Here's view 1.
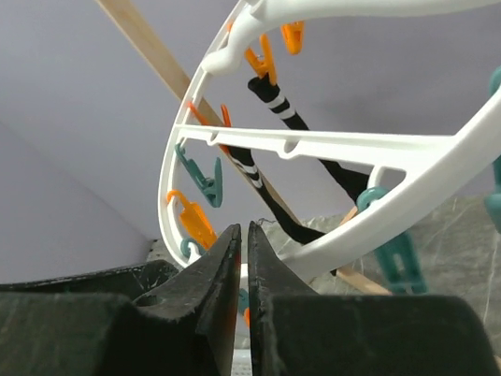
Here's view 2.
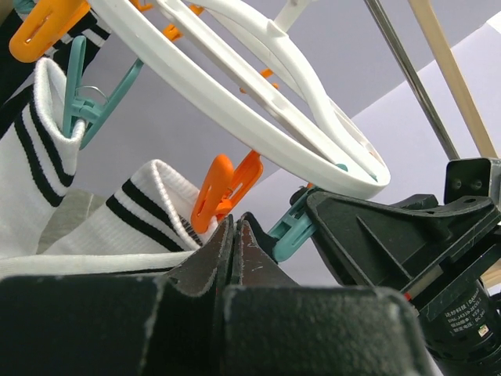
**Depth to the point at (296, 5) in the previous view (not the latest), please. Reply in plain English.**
Around 0.209 meters.

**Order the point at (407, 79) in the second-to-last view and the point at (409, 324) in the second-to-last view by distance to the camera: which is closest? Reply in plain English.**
Closer: the point at (409, 324) in the second-to-last view

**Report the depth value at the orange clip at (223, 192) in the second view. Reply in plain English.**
Roughly 0.178 meters.

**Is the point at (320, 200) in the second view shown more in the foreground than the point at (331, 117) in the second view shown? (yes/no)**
yes

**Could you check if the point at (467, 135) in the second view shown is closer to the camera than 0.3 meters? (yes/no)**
no

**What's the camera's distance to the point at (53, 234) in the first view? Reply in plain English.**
Roughly 0.809 meters.

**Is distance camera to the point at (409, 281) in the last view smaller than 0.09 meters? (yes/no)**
no

